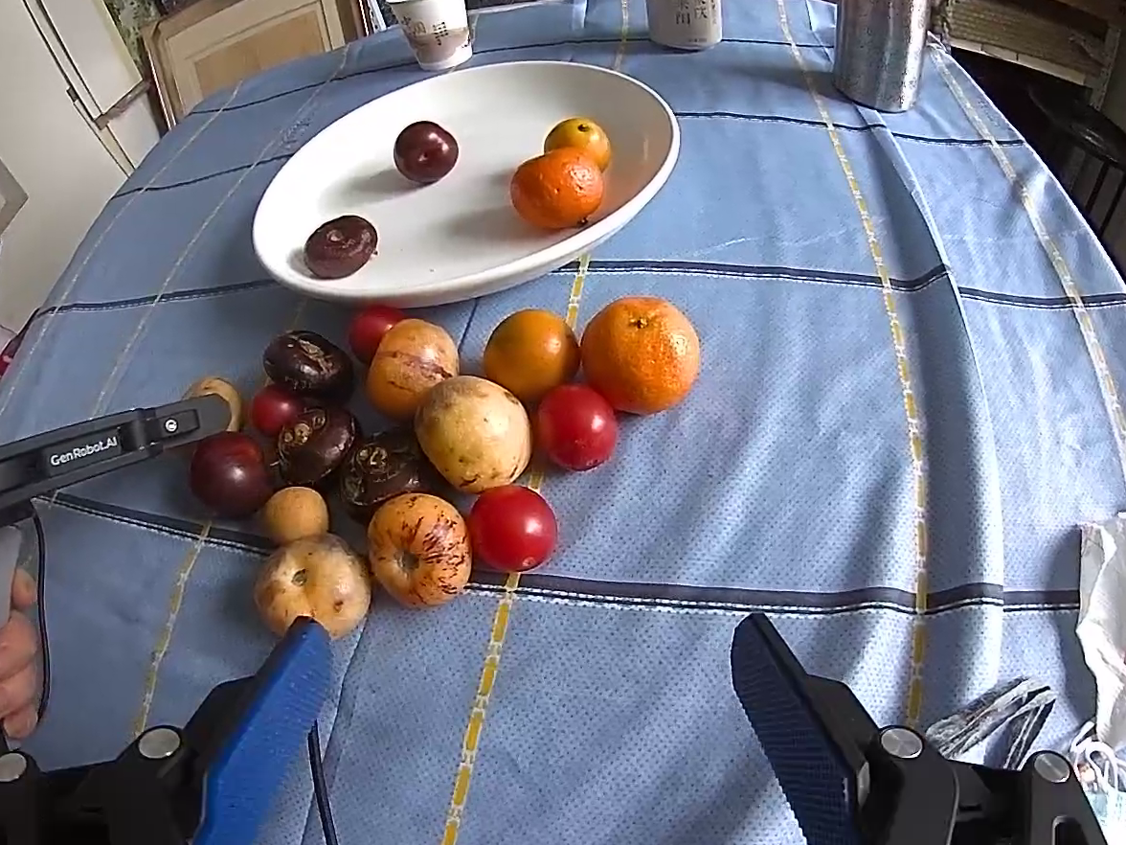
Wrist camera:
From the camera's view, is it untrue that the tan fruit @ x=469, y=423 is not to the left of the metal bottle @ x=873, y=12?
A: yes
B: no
A
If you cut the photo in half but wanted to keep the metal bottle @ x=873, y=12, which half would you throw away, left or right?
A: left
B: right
A
